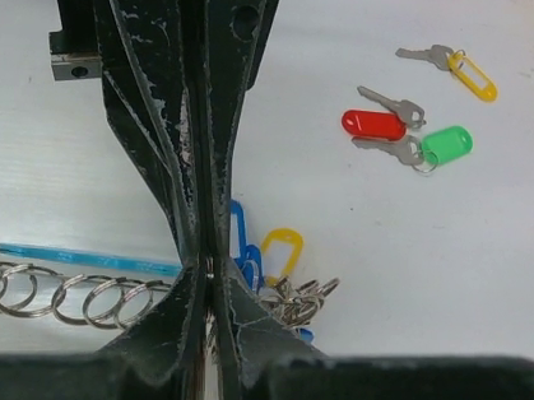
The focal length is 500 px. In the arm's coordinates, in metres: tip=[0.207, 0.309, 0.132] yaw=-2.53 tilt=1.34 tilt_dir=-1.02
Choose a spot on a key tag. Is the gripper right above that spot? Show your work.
Key tag: pixel (468, 73)
Spot straight below the gripper: (209, 268)
Offset right in the picture ≈ 0.237 m
Offset up in the picture ≈ 0.217 m
Picture right, in the arm's axes = (cos(yaw), sin(yaw)) = (cos(-2.53), sin(-2.53)) = (-0.819, -0.574)
Picture up, in the arm's axes = (-sin(yaw), cos(yaw)) = (0.574, -0.819)
Move = offset right × picture right + offset up × picture up = 0.237 × (-0.819, -0.574) + 0.217 × (0.574, -0.819) = (-0.070, -0.314) m
Goal = tip + move = (0.207, 0.309) + (-0.070, -0.314) = (0.137, -0.005) m
Distance to move = √((-0.070)² + (-0.314)²) = 0.322 m
Lined up (within 0.02 m)? 0.322 ≥ 0.02, so no
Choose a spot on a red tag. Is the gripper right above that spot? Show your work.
Red tag: pixel (375, 125)
Spot straight below the gripper: (209, 268)
Offset right in the picture ≈ 0.145 m
Offset up in the picture ≈ 0.152 m
Picture right, in the arm's axes = (cos(yaw), sin(yaw)) = (cos(-2.53), sin(-2.53)) = (-0.819, -0.574)
Picture up, in the arm's axes = (-sin(yaw), cos(yaw)) = (0.574, -0.819)
Move = offset right × picture right + offset up × picture up = 0.145 × (-0.819, -0.574) + 0.152 × (0.574, -0.819) = (-0.032, -0.208) m
Goal = tip + move = (0.207, 0.309) + (-0.032, -0.208) = (0.175, 0.101) m
Distance to move = √((-0.032)² + (-0.208)²) = 0.210 m
Lined up (within 0.02 m)? 0.210 ≥ 0.02, so no
